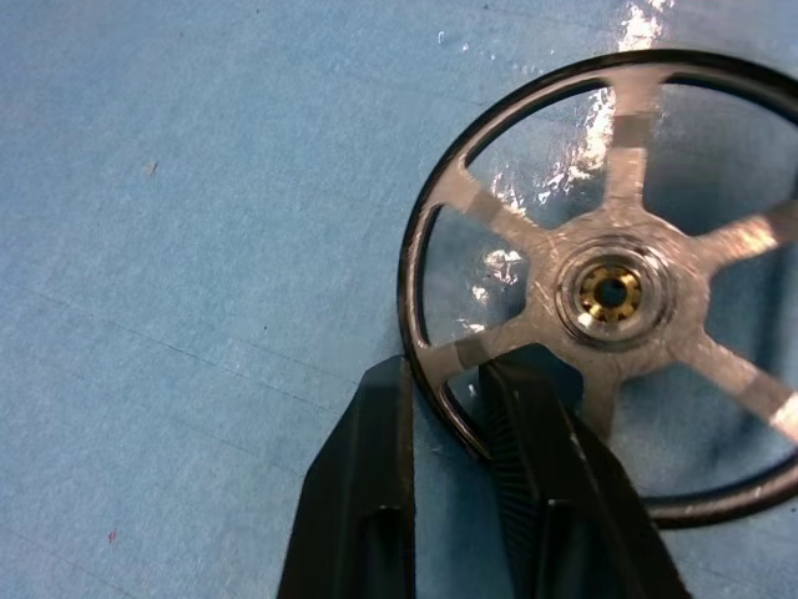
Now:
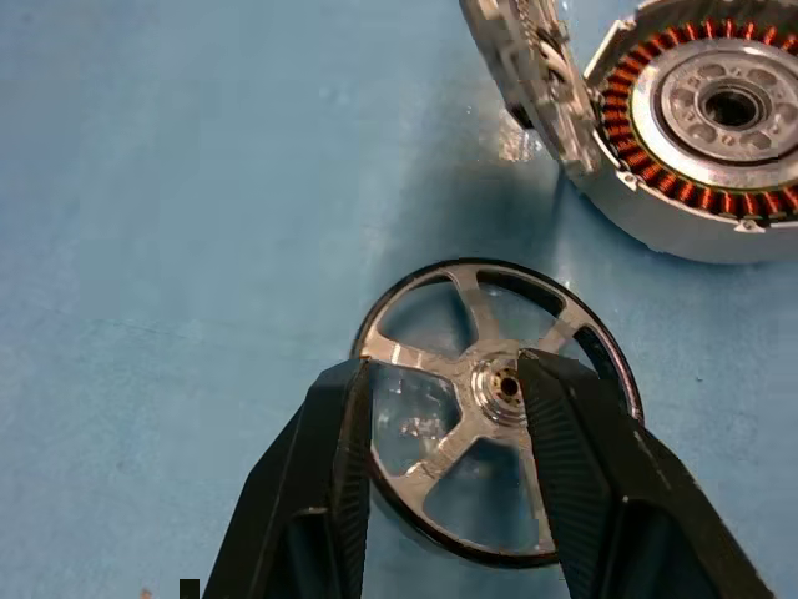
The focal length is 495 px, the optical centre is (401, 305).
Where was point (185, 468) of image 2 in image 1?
[202, 570]
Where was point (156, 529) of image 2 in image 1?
out of view
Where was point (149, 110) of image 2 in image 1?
[213, 61]
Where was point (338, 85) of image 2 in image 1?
[463, 50]
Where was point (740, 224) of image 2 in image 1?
out of view
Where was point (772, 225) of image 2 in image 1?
out of view
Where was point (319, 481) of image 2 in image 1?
on the gripper
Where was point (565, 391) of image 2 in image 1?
on the gripper
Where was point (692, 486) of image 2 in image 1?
on the gripper
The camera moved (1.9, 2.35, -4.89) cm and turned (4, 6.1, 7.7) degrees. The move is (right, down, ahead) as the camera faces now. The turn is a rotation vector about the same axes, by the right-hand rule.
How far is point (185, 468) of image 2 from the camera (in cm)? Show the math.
Match in image 1: (202, 570)
Lens distortion: small
Corrected for the turn = (202, 570) rotated by (-4, -6.1, -7.7) degrees = (172, 661)
Parallax in y = 661 - 468 = 193 px
Pixels from centre = 661 - 305 = 356 px
Depth = (focal length · move down - pixels from centre · move ahead) / parallax = (495 · 2.35 - 356 · (-4.89)) / 193 = (1163.25 - (-1740.84)) / 193 = 2904.09 / 193 = 15.0 cm
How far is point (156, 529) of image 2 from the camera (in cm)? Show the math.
Match in image 1: out of view, so can't triangulate
Depth ≈ 14.4 cm
